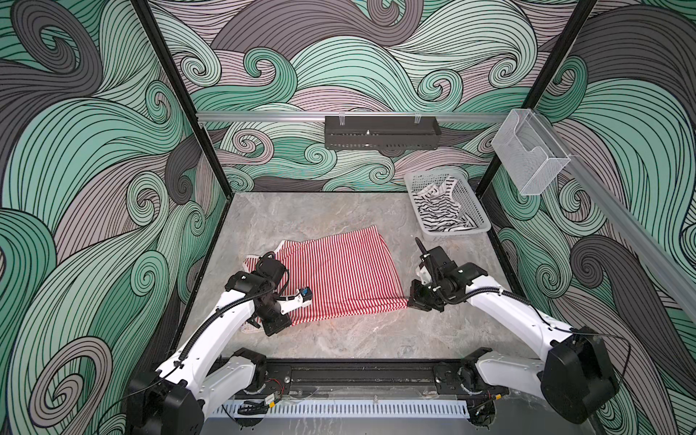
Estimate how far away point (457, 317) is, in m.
0.871
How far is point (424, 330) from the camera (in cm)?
84.5
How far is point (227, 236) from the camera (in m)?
1.082
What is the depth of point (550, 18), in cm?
74.7
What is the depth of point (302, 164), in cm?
116.3
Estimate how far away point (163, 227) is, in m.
0.835
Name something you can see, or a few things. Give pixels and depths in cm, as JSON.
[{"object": "black white striped tank top", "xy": [439, 210], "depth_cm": 113.3}]
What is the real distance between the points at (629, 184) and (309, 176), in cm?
102.2
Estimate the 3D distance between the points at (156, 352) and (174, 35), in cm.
95.3
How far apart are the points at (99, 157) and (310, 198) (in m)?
0.734
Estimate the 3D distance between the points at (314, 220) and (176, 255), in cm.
51.6
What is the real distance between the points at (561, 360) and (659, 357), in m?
0.404
